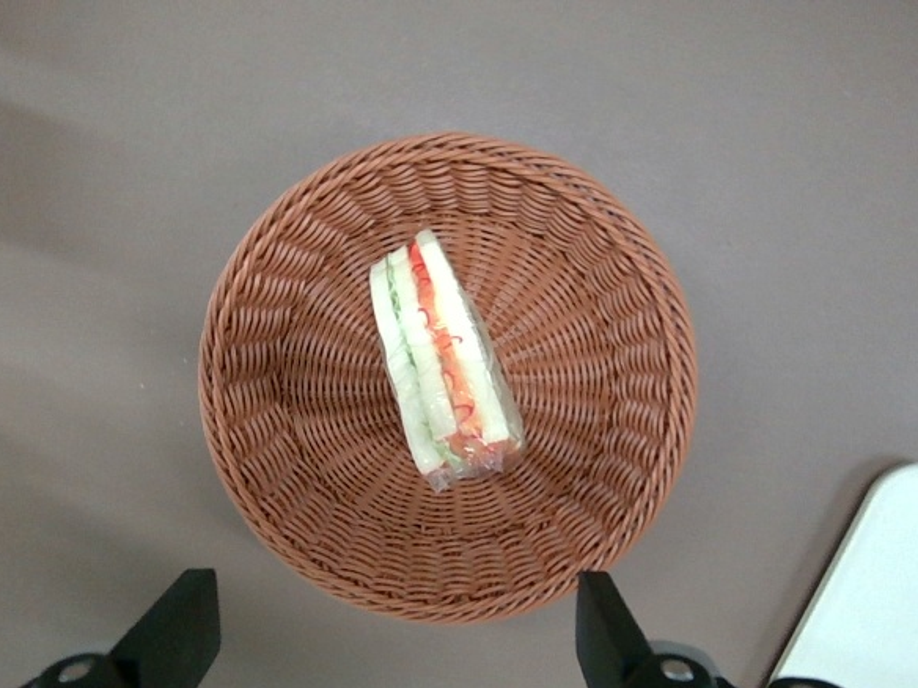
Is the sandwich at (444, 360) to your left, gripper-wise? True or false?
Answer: False
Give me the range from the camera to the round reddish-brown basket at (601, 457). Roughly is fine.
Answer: Around 0.40 metres
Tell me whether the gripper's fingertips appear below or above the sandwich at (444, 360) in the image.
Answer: Below
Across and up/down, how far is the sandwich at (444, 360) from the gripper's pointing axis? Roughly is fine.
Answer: Right by 0.01 metres, up by 0.04 metres
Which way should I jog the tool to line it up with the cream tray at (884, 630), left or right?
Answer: Right
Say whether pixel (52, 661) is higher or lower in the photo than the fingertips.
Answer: Lower
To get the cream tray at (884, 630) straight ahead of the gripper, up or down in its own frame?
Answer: Down
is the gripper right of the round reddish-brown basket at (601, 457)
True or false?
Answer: False
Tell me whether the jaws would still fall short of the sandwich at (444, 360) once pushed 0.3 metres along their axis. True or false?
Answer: False
